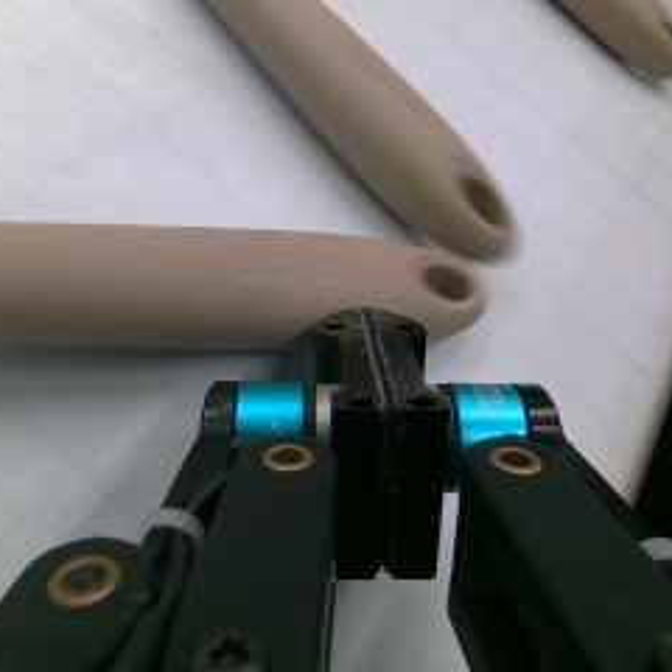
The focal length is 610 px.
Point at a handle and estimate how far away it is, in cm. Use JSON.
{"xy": [373, 119], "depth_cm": 13.3}
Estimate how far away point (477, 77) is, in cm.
17.8
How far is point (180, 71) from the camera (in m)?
0.138
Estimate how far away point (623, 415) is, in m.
0.139
